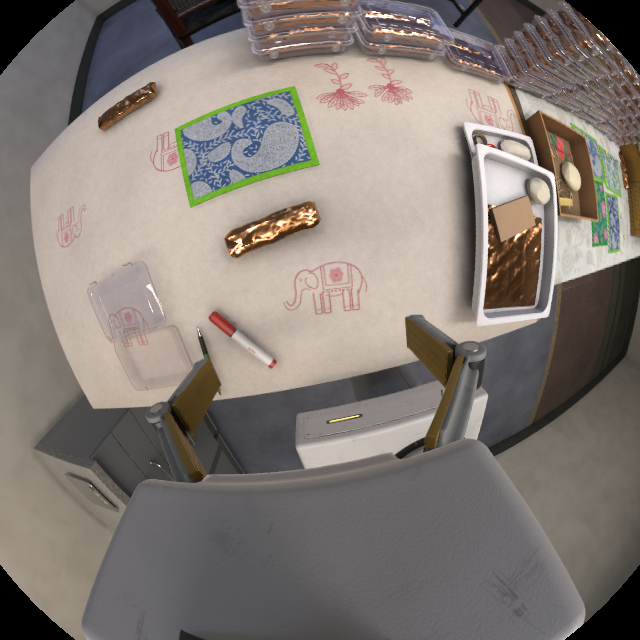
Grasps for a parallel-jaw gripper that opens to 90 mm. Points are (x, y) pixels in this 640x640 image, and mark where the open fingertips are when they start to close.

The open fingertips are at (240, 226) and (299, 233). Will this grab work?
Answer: No

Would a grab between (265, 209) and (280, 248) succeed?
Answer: Yes

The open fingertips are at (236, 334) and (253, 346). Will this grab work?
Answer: No

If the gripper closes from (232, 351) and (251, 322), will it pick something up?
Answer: Yes

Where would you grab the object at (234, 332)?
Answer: [[236, 346], [250, 331]]

